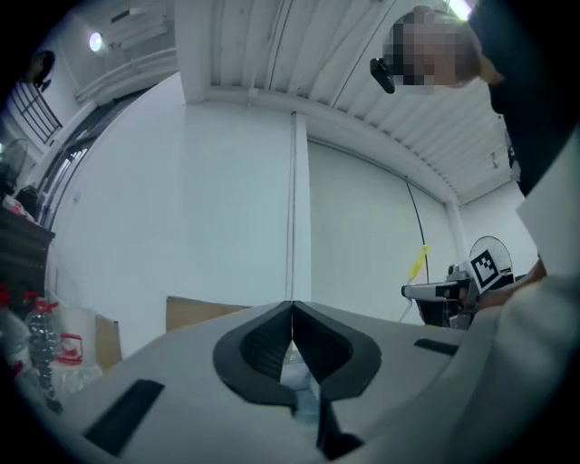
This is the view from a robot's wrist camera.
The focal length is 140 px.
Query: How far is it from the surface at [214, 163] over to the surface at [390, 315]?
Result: Roughly 1862 millimeters
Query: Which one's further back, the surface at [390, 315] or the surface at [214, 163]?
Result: The surface at [390, 315]
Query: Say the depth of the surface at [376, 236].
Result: Roughly 1168 millimeters
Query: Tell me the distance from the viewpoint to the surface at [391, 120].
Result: Roughly 1261 millimeters
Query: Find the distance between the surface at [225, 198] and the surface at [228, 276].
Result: Roughly 438 millimeters
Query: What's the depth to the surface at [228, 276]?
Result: Roughly 613 millimeters
